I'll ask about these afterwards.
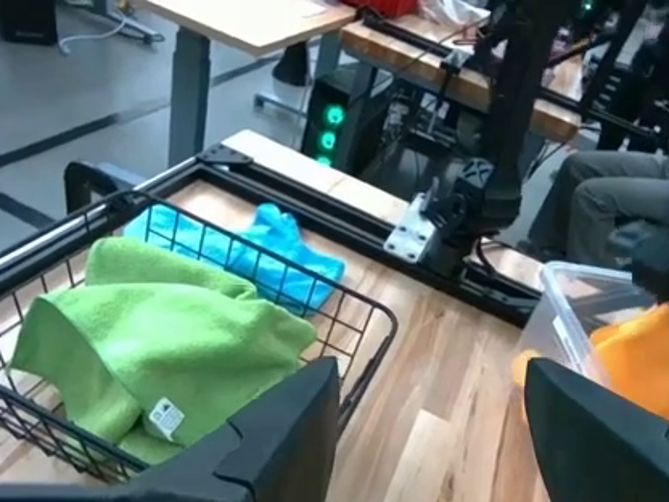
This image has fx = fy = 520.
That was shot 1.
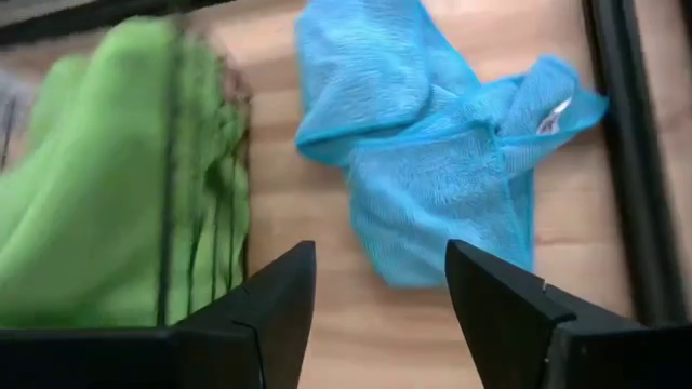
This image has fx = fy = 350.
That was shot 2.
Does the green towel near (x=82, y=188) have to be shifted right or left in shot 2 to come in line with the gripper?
Right.
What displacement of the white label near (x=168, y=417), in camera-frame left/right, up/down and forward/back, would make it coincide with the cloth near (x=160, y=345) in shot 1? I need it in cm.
Left: 0.9 centimeters; up: 4.9 centimeters; forward: 0.9 centimeters.
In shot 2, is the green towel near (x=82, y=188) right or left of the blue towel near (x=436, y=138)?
Left.
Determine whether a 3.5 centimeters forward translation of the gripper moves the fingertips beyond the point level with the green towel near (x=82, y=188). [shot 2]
No.
